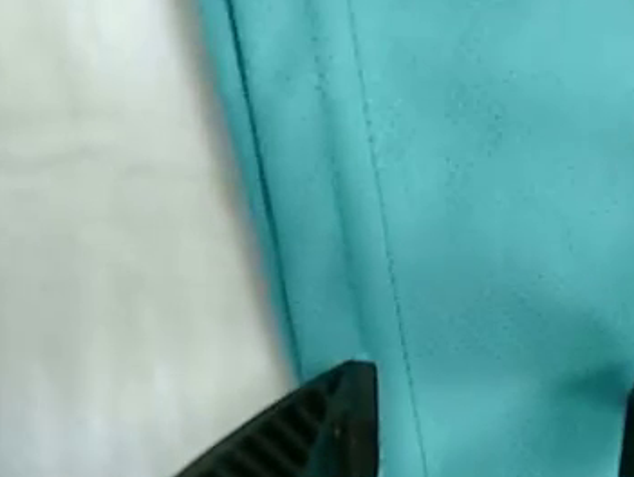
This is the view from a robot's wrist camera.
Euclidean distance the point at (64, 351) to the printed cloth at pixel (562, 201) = 93 millimetres
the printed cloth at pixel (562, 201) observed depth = 129 millimetres
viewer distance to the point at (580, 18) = 127 millimetres
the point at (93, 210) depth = 148 millimetres
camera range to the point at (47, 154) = 148 millimetres
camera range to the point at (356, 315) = 137 millimetres
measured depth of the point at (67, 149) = 147 millimetres
